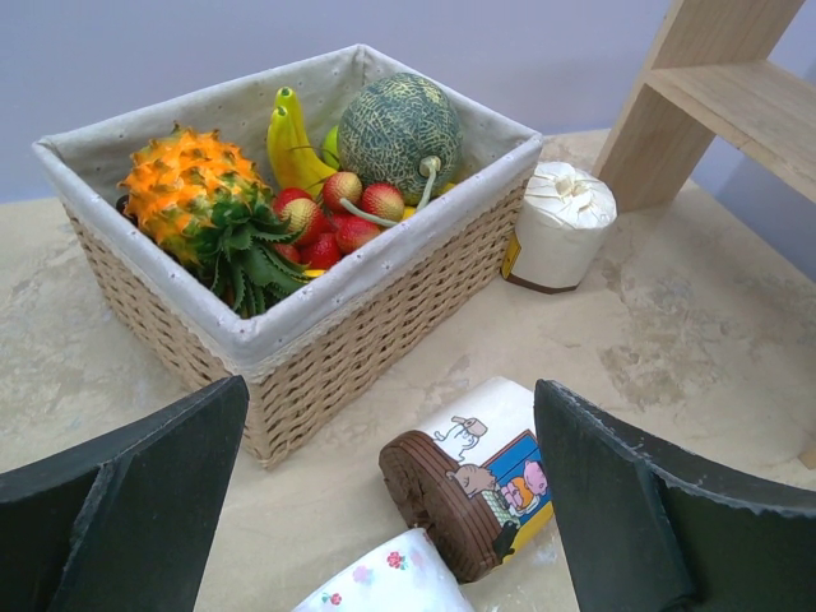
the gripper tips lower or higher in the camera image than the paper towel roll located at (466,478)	higher
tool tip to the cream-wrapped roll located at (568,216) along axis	32.9 cm
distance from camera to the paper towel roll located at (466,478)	32.1 cm
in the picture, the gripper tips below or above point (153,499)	above
